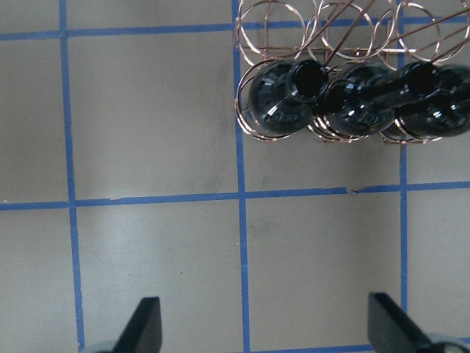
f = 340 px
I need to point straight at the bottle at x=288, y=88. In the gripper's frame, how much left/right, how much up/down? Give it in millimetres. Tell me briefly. Go 24 millimetres right and 113 millimetres up.
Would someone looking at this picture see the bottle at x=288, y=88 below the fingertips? No.
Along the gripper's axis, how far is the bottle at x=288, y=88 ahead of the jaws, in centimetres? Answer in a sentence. The axial distance from the jaws to the bottle at x=288, y=88 is 9.2 centimetres.
